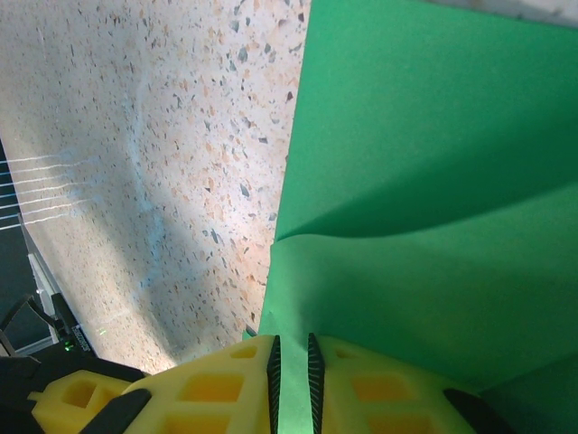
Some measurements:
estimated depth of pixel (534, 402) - 2.2 inches.
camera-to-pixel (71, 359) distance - 5.6 inches.
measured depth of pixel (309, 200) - 3.2 inches.
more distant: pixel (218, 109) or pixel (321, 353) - Pixel (218, 109).
